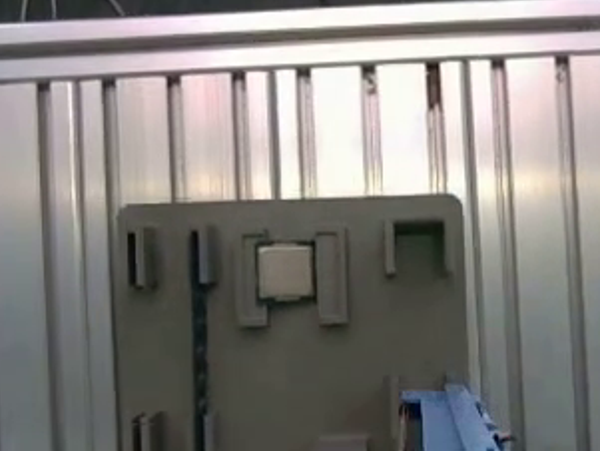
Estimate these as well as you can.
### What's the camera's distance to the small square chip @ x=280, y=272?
0.471 m.

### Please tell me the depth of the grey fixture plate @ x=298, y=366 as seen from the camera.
0.474 m.

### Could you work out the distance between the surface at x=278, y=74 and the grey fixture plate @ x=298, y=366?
0.178 m.

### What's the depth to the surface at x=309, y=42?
0.505 m.

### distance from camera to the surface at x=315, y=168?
0.493 m.

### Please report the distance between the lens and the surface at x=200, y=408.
0.463 m.

